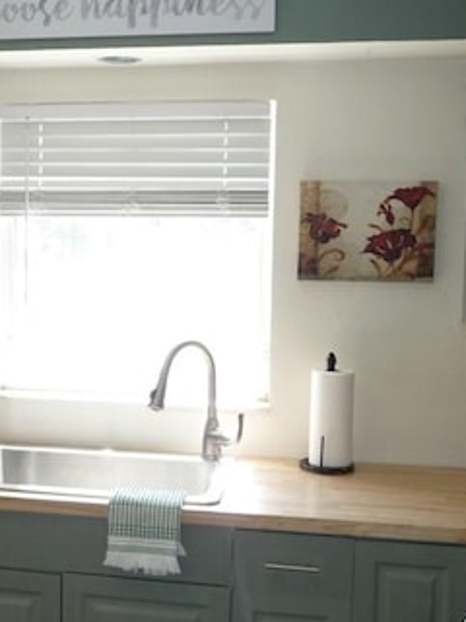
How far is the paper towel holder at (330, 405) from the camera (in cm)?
258.2
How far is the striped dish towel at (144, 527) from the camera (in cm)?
220.7
